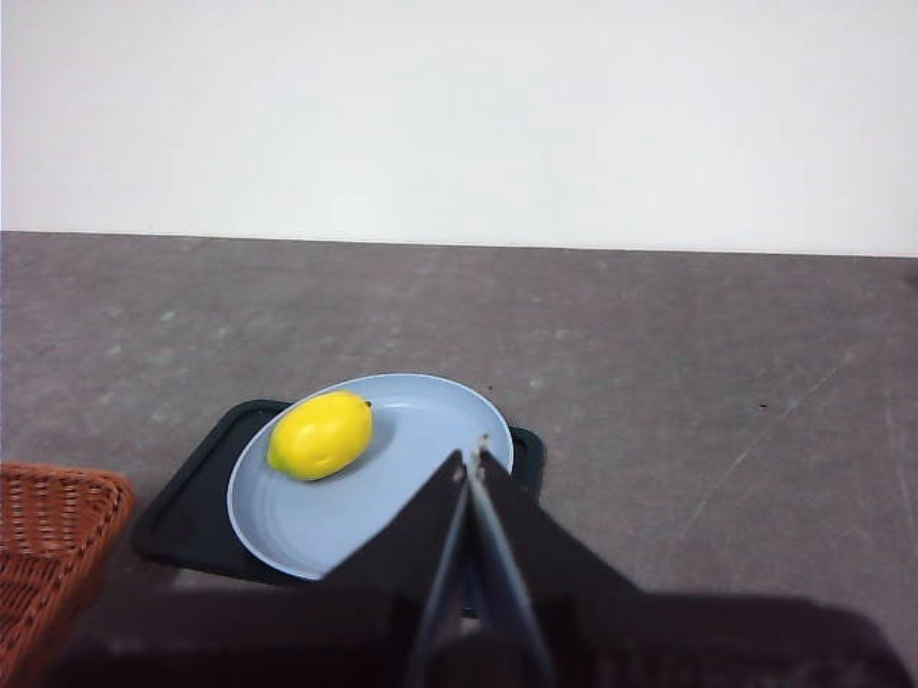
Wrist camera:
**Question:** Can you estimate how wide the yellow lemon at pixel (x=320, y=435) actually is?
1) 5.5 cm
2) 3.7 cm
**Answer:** 1

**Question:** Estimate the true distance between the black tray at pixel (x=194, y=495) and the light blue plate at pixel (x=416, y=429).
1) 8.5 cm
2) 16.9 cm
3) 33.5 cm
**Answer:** 2

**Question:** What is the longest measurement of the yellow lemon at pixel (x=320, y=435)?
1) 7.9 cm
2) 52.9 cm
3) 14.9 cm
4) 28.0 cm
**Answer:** 1

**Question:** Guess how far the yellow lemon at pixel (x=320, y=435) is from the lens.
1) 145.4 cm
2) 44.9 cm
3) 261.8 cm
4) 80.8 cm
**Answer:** 2

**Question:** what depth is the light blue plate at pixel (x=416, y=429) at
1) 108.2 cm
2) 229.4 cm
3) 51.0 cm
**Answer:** 3

